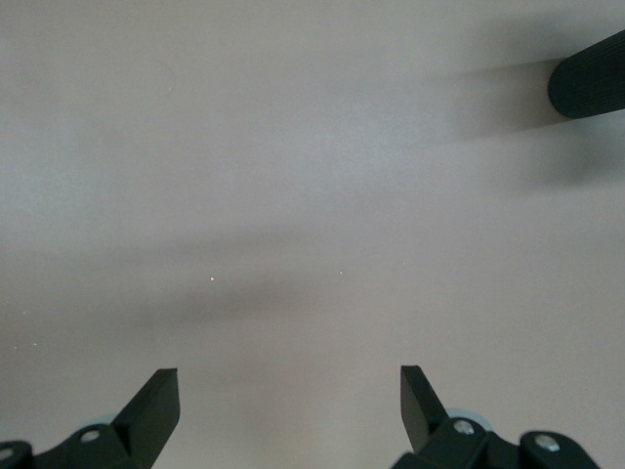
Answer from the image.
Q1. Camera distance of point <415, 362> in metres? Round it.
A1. 0.63 m

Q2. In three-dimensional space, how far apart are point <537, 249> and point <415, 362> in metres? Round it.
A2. 0.27 m

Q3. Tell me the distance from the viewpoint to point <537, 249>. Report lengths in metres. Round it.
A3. 0.61 m

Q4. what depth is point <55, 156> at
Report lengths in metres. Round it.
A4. 0.58 m

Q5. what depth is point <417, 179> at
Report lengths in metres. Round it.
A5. 0.60 m

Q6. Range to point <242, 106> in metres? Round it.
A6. 0.58 m

